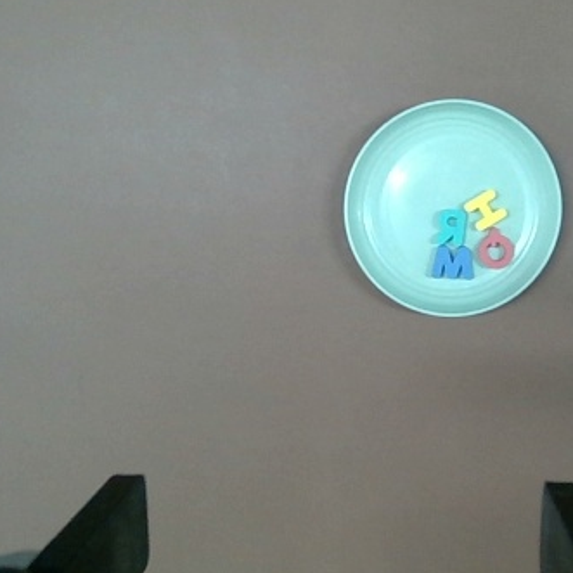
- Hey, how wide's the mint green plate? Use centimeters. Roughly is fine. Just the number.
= 20
